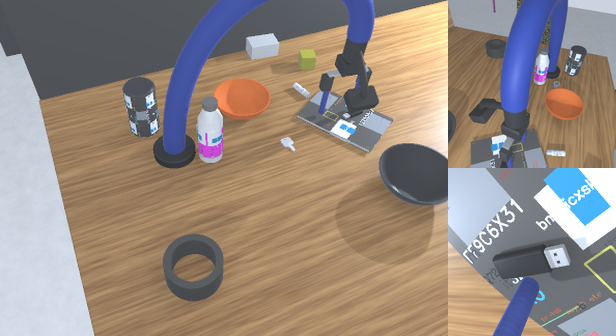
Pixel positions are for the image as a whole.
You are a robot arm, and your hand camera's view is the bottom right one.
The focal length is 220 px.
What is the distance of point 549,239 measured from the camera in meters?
0.128

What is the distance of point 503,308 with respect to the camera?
0.190 meters

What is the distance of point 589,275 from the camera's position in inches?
5.22

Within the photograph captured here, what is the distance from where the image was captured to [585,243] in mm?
122

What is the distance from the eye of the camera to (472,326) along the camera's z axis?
0.226 meters

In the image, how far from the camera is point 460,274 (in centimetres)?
18.6

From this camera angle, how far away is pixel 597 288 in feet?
0.446

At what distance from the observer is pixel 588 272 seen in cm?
13.2
